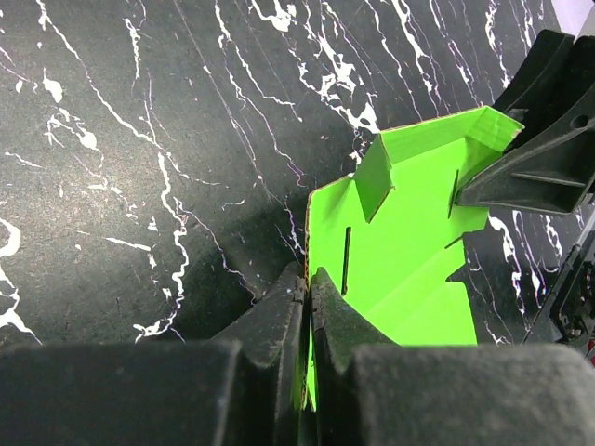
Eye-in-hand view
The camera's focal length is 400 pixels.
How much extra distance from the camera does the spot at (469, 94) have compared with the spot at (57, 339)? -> 21.6 cm
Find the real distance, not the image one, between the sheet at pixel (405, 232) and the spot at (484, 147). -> 8.1 cm
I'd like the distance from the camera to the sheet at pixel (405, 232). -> 21.8 cm
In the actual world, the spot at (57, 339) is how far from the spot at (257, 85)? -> 15.1 cm
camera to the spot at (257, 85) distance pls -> 21.8 cm
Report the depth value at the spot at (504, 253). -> 35.8 cm
